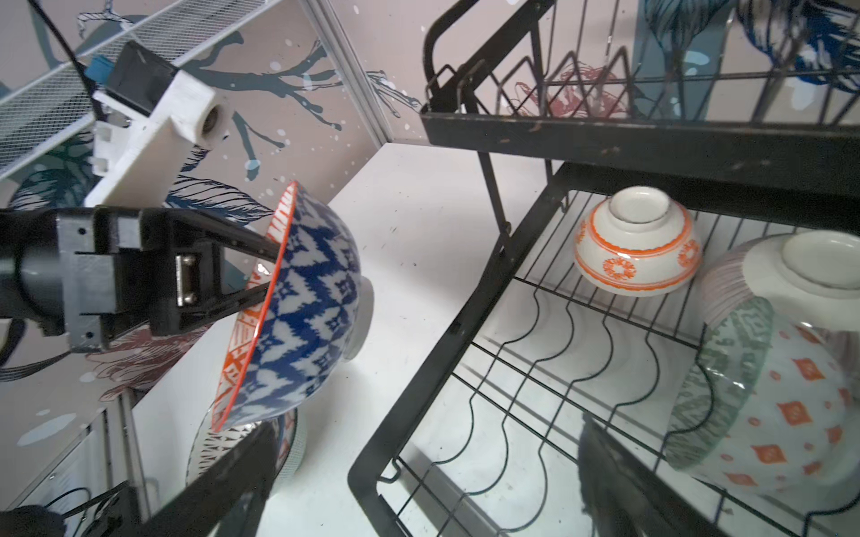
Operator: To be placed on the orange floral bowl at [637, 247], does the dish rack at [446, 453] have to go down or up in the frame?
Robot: Up.
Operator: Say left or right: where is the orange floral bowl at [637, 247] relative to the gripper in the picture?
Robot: Right.
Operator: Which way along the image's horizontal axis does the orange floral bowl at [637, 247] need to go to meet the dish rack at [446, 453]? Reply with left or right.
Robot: Left.
